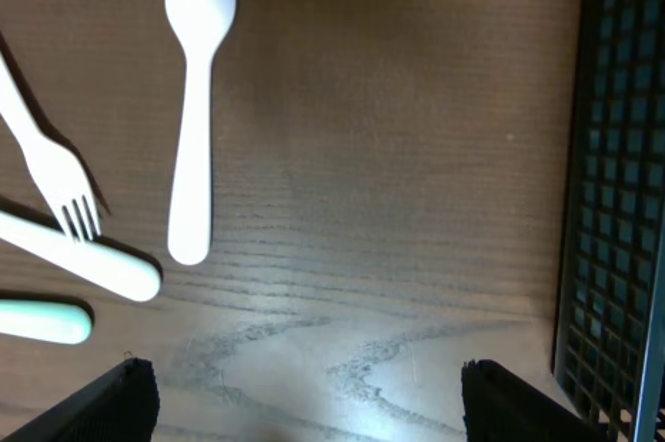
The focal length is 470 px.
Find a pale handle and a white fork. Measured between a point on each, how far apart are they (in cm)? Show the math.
Pale handle: pixel (191, 188), depth ~ 23.9 cm
White fork: pixel (54, 168), depth ~ 23.4 cm
Difference across the image ~ 6.9 cm
Depth difference = 23.9 - 23.4 = 0.5 cm
Distance = sqrt(difference across the image**2 + depth difference**2) = sqrt(6.9**2 + 0.5**2) = 6.9 cm
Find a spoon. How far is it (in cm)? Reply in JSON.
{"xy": [36, 320], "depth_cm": 25.0}
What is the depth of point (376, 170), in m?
0.238
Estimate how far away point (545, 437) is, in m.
0.063
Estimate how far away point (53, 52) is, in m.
0.229
